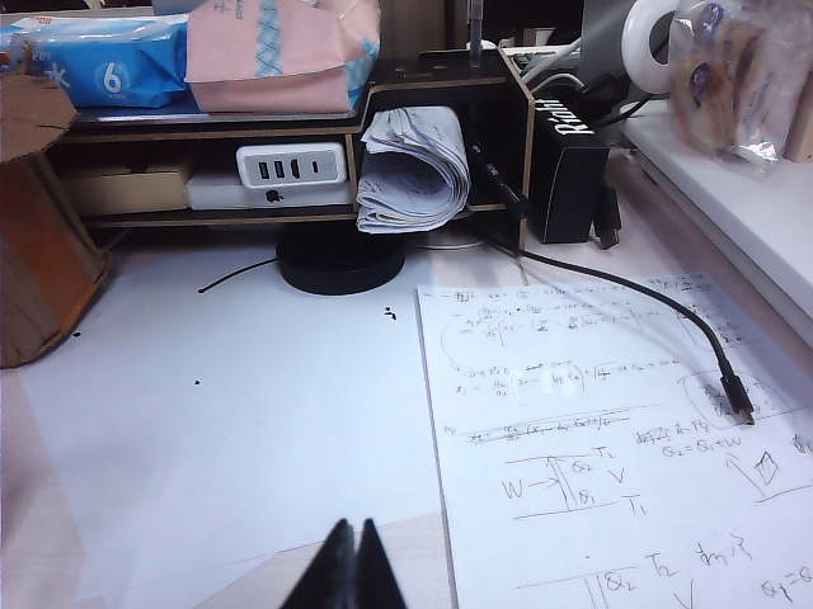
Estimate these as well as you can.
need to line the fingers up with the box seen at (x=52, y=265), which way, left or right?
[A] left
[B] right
[A]
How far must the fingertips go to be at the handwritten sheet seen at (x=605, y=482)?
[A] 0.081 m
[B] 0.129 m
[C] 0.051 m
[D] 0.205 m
[D]
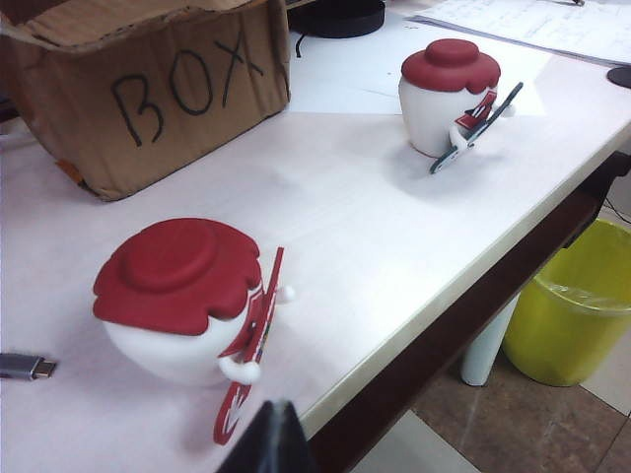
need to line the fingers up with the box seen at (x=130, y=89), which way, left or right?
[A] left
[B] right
[A]
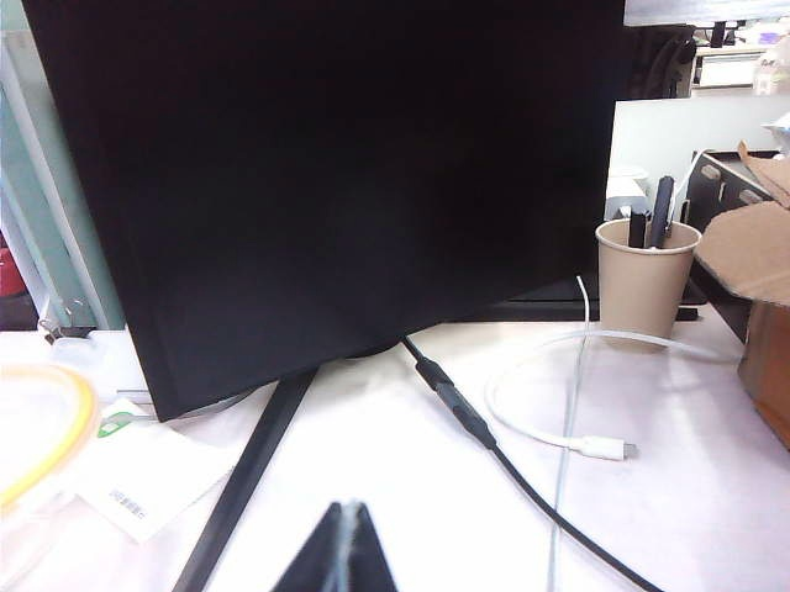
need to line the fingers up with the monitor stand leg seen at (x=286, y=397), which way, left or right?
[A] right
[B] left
[B]
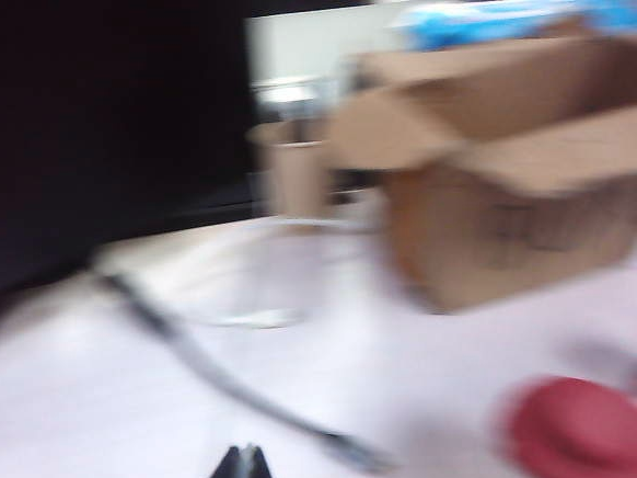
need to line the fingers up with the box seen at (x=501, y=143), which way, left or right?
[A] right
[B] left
[A]
